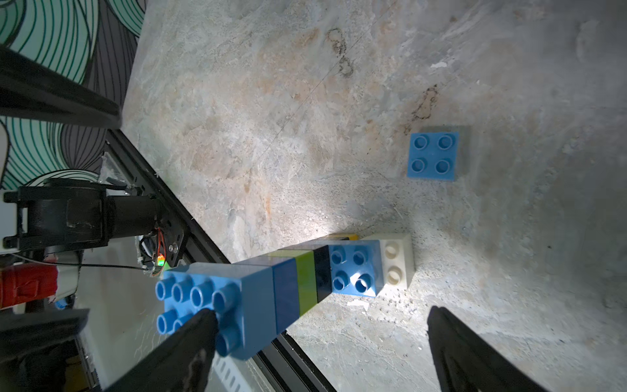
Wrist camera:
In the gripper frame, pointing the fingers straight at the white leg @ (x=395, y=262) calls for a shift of 5.4 centimetres right and 2.5 centimetres down.
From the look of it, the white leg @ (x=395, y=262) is 15.9 centimetres from the camera.
